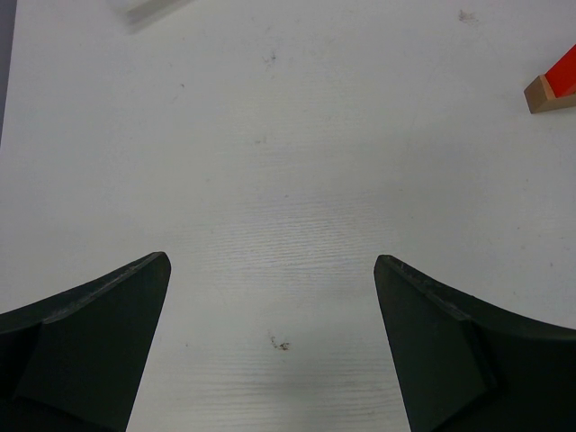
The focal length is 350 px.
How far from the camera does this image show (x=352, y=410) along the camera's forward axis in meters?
0.281

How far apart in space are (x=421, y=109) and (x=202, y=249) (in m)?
0.240

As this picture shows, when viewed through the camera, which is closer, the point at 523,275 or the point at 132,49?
the point at 523,275

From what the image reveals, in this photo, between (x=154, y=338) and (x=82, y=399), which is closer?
(x=82, y=399)

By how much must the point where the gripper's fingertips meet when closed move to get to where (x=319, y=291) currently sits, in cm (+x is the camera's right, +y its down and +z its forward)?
(3.5, 4.3, 15.2)

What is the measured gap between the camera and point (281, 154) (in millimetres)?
329

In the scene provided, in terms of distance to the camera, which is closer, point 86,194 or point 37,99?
point 86,194

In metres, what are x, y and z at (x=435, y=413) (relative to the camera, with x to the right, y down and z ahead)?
(0.040, 0.051, 0.092)

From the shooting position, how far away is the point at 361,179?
31.7cm

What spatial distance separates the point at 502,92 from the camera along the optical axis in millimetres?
322

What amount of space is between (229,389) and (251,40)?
1.090 ft

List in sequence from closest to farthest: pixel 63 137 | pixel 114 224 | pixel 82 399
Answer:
pixel 82 399
pixel 114 224
pixel 63 137

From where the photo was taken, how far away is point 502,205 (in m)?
0.301

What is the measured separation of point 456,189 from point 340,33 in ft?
0.624

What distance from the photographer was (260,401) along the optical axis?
288 mm

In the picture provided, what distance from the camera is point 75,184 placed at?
342mm

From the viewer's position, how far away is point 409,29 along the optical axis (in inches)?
13.50

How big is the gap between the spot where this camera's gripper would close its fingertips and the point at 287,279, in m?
0.160

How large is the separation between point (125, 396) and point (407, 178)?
0.275m

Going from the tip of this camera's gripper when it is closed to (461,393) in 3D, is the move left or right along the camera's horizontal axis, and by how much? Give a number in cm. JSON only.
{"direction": "right", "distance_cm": 4.5}

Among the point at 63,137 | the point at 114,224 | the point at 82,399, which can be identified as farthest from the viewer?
the point at 63,137

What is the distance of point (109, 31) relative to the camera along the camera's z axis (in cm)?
37.5

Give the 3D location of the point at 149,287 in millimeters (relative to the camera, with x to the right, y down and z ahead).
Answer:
(-50, 25, 131)

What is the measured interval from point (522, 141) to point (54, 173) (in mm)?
445

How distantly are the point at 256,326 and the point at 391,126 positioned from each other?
8.58 inches

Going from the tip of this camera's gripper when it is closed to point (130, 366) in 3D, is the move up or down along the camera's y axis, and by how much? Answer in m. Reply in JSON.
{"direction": "down", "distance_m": 0.031}

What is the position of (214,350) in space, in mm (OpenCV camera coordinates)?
(-59, 110, 300)
